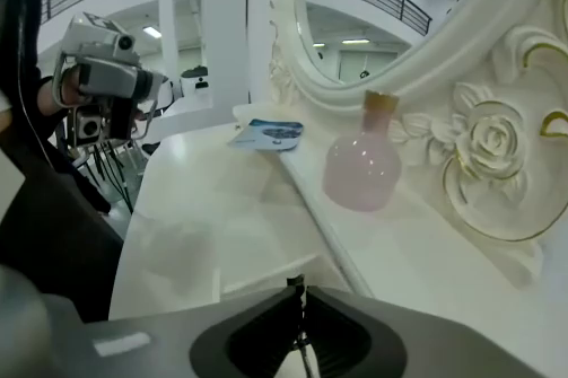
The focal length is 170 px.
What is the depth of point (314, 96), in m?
0.29
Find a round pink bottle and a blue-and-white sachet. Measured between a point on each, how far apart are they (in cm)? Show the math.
Round pink bottle: at (363, 168), depth ≈ 14.5 cm
Blue-and-white sachet: at (269, 133), depth ≈ 29.4 cm
Difference in the image plane ≈ 14.8 cm
Depth difference = 29.4 − 14.5 = 14.9 cm
Straight-line distance = √(difference in the image plane² + depth difference²) = √(14.8² + 14.9²) = 21.0 cm
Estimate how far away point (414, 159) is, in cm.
17.7
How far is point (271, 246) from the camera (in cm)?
23.3
